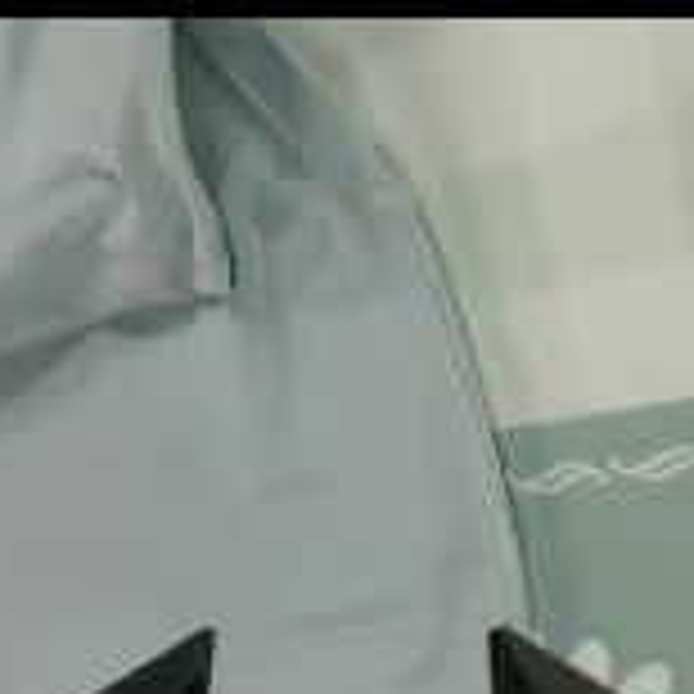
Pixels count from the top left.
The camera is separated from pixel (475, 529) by 0.36 metres.
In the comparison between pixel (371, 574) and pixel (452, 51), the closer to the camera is pixel (452, 51).
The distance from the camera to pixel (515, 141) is 0.32 metres.
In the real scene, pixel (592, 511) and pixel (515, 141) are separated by 0.12 metres, point to point.
